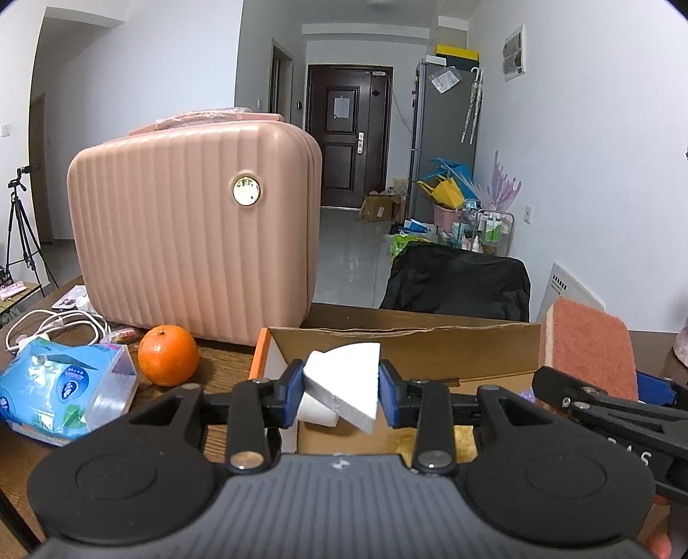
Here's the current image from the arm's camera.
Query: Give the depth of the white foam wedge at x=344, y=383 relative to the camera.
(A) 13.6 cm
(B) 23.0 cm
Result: (A) 13.6 cm
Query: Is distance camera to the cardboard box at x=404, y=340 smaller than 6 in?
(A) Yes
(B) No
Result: (B) No
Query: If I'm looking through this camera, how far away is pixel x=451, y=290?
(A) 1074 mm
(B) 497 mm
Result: (A) 1074 mm
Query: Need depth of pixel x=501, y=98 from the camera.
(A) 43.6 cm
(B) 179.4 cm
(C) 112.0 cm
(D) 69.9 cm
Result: (B) 179.4 cm
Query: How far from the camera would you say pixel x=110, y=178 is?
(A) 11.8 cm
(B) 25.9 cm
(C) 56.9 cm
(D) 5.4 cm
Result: (B) 25.9 cm
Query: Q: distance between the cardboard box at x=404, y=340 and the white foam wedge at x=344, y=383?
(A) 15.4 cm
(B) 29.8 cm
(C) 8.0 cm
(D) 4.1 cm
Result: (A) 15.4 cm
